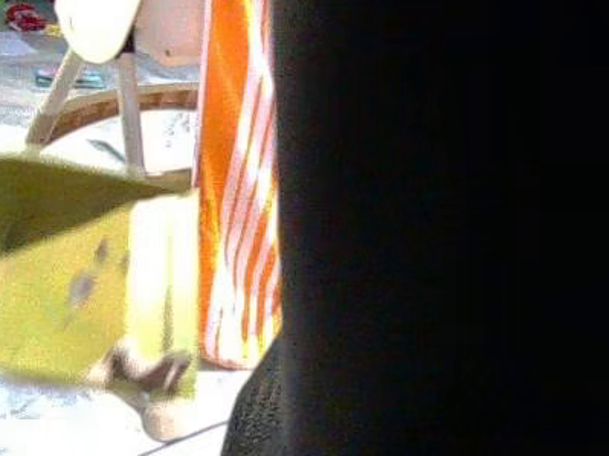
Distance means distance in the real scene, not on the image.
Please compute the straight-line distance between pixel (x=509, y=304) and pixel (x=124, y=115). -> 99.2 centimeters
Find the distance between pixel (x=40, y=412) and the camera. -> 104.5 centimeters
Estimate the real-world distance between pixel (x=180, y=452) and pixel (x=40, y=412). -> 24.1 centimeters
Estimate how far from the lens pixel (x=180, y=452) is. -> 102.0 centimeters
